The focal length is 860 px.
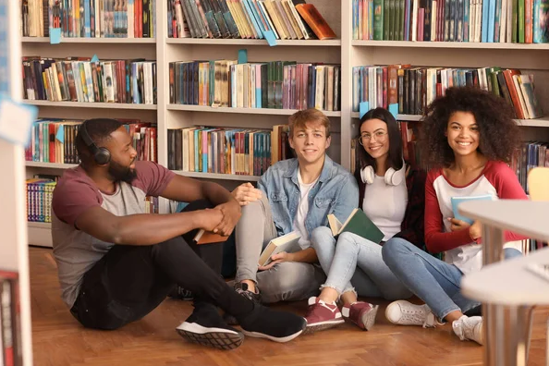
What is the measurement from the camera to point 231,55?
4691 millimetres

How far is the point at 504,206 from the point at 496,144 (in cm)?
131

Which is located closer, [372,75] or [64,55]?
[372,75]

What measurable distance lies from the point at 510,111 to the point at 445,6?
62 centimetres

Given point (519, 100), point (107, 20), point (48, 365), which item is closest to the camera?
point (48, 365)

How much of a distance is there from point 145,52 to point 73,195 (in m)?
1.95

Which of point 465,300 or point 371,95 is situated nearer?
point 465,300

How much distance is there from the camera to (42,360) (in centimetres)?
300

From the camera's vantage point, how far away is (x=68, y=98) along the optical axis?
15.8 ft

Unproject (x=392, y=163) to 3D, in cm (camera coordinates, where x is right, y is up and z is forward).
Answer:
(53, 9, 385)

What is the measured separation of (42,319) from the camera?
3.49 m

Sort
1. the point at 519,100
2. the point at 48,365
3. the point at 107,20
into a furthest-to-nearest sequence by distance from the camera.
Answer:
the point at 107,20
the point at 519,100
the point at 48,365

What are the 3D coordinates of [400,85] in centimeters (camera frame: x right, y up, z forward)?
(59, 46, 405)

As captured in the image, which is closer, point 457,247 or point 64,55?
point 457,247

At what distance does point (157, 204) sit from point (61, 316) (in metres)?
1.20

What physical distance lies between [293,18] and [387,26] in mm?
481

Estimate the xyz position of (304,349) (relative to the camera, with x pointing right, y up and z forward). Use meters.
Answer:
(0.11, -0.60, 3.12)

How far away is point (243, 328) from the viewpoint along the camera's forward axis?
3.19m

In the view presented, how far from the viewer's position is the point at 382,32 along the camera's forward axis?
4059 millimetres

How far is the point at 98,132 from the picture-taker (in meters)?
3.18

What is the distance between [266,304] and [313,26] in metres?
1.40

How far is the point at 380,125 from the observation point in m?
3.82

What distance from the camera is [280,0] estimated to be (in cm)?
420
